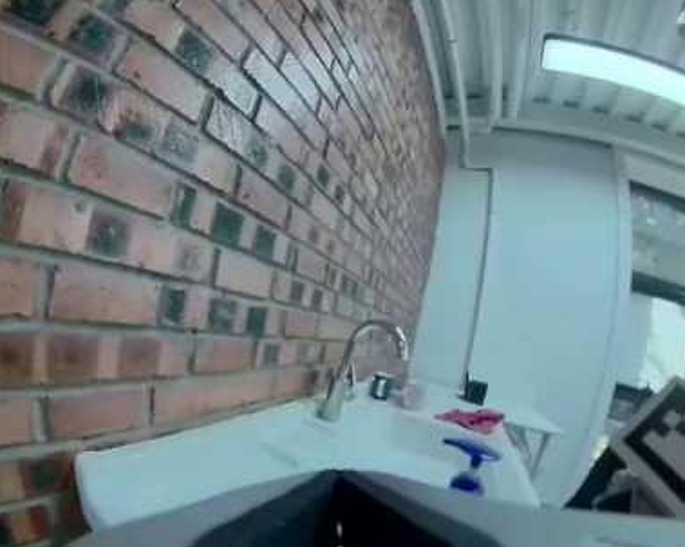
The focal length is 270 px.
[request] Give me the direct distance from point (438, 278) to point (178, 367).
A: 2.80 m B: 1.82 m C: 4.33 m D: 1.18 m
[reply] B
[request] Tell me how far into the scene point (432, 367) sits, measured from the camera.
A: 1.15 m B: 1.74 m C: 4.00 m D: 2.64 m
[reply] B
[request] Looking at this photo, what's the depth of point (398, 112)?
A: 0.94 m B: 3.08 m C: 5.57 m D: 1.70 m
[reply] A
[request] Estimate how far from the lens point (496, 255) is.
A: 1.76 m B: 16.38 m C: 7.78 m D: 3.70 m
[reply] A
[request] How far does point (331, 231) lie from the point of view of this shot?
A: 0.61 m B: 0.38 m
[reply] A
